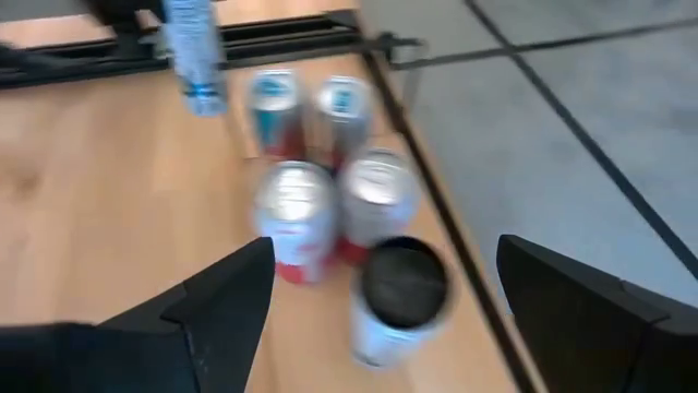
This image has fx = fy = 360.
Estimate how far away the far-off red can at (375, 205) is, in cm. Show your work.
Physical span ~ 6.0 cm
Endpoints: (341, 204), (417, 207)
Span in pixels = sqrt((417 - 341)**2 + (207 - 204)**2) = 76 px
Depth = focal length * physical span / span in pixels = 360 * 6.0 / 76 = 28.4 cm
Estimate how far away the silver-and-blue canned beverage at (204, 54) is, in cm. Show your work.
Physical span ~ 5.1 cm
Endpoints: (173, 61), (222, 51)
Span in pixels = sqrt((222 - 173)**2 + (61 - 51)**2) = 50 px
Depth = focal length * physical span / span in pixels = 360 * 5.1 / 50 = 36.7 cm
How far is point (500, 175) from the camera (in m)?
1.467
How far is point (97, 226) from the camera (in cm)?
42.2
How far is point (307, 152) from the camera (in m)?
0.341
